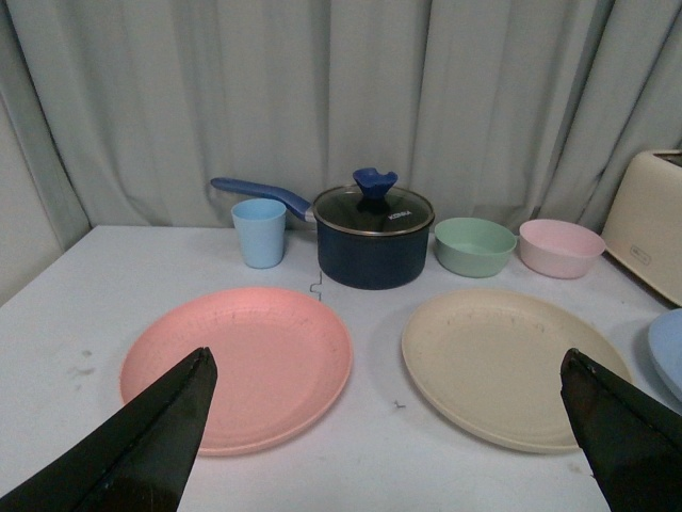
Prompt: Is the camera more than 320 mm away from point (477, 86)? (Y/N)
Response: Y

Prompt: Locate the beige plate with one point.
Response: (513, 362)

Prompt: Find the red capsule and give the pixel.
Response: I'd need a view that shows the red capsule, and this one doesn't.

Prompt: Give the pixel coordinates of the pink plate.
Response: (241, 362)

